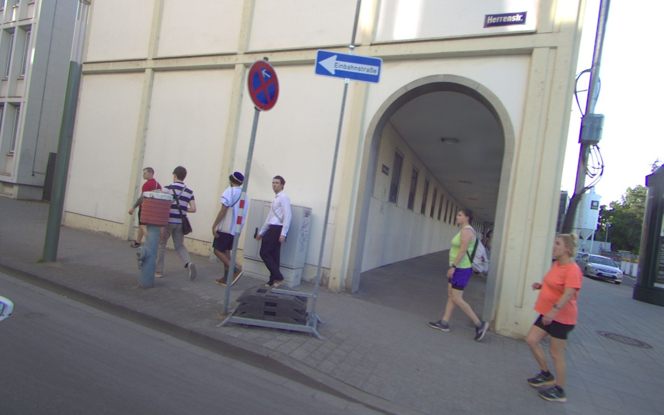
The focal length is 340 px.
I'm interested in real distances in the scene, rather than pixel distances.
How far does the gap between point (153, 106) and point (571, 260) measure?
8836mm

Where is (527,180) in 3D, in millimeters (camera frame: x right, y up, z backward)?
(2844, 517, -5008)

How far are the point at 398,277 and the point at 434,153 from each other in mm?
5000

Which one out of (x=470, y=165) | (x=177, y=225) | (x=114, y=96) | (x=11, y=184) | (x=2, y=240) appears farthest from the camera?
(x=11, y=184)

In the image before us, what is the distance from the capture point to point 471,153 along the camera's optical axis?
427 inches

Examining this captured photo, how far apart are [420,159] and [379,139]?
718cm

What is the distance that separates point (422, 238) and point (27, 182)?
56.5 feet

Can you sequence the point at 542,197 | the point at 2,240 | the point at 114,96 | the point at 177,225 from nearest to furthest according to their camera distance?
the point at 542,197 → the point at 177,225 → the point at 2,240 → the point at 114,96

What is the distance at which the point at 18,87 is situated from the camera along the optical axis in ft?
48.3

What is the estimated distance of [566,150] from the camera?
490cm

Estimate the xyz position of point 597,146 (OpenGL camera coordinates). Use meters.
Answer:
(3.85, 0.99, -4.98)

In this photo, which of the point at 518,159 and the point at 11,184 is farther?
the point at 11,184

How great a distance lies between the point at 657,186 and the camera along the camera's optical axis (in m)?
12.0

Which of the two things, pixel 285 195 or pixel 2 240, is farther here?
pixel 2 240

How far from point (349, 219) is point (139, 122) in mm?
5882

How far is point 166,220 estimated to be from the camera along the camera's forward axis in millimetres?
5019

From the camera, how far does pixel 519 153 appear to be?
5.05m

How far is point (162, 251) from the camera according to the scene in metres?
5.59

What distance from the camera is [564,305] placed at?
327cm

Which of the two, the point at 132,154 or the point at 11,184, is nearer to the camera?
the point at 132,154

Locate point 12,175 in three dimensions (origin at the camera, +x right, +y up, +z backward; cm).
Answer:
(-1332, 163, -1416)

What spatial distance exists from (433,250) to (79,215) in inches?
642

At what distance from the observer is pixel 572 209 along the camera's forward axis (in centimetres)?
494
